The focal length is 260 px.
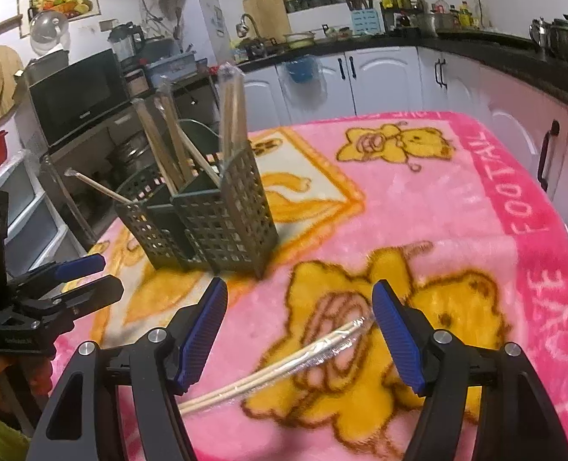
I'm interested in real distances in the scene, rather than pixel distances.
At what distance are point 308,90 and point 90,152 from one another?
1.28 meters

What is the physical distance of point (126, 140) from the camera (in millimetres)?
1058

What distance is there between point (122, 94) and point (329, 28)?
147.2cm

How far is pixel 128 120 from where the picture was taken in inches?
50.35

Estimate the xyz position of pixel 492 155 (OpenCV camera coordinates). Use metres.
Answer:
(0.333, -0.117, 0.309)

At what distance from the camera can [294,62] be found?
3.966ft

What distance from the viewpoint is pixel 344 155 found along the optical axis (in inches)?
16.88

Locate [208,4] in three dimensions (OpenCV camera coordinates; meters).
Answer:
(-0.616, -1.702, 1.379)

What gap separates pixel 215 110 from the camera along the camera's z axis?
1584mm

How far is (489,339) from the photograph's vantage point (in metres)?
0.14

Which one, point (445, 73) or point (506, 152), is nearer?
point (506, 152)

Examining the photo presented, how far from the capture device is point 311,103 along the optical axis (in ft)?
4.67

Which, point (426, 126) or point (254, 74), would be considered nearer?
point (426, 126)

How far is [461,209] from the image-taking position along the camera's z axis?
0.847 feet

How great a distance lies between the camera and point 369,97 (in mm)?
1294

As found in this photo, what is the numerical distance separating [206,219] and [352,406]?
7.96 inches

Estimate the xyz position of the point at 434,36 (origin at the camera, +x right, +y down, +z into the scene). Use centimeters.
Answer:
(79.0, -103.4, 93.0)

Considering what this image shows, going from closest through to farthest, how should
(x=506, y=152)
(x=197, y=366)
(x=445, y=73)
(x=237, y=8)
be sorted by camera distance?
1. (x=197, y=366)
2. (x=506, y=152)
3. (x=445, y=73)
4. (x=237, y=8)

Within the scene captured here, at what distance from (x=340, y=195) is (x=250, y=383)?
25.6cm

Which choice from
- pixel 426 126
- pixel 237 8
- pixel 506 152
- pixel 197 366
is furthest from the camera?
pixel 237 8

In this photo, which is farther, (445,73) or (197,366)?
(445,73)

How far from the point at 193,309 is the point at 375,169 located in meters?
0.35

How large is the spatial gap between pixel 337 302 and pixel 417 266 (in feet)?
0.27
